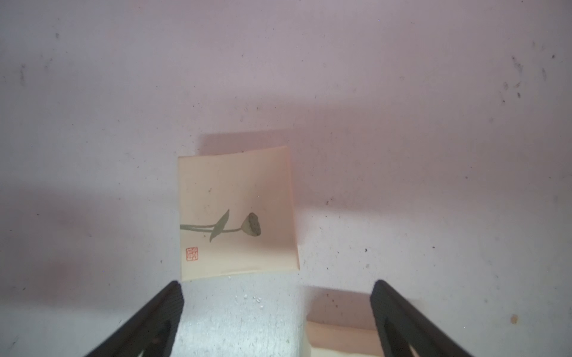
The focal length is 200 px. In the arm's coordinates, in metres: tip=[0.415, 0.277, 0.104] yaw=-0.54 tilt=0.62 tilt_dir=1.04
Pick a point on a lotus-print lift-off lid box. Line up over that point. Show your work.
Lotus-print lift-off lid box: at (235, 189)
Spot straight below the gripper: (279, 263)
Offset right in the picture ≈ -0.034 m
Offset up in the picture ≈ 0.051 m
Picture right, in the arm's axes = (cos(yaw), sin(yaw)) = (cos(-0.54), sin(-0.54)) = (0.858, -0.514)
Picture up, in the arm's axes = (-sin(yaw), cos(yaw)) = (0.514, 0.858)
Move = offset right × picture right + offset up × picture up = -0.034 × (0.858, -0.514) + 0.051 × (0.514, 0.858) = (-0.003, 0.061) m
Target = tip + move = (0.415, 0.277) + (-0.003, 0.061) = (0.412, 0.338) m
Length of the move = √((-0.003)² + 0.061²) = 0.061 m
Lined up already (within 0.02 m)? 0.061 ≥ 0.02, so no
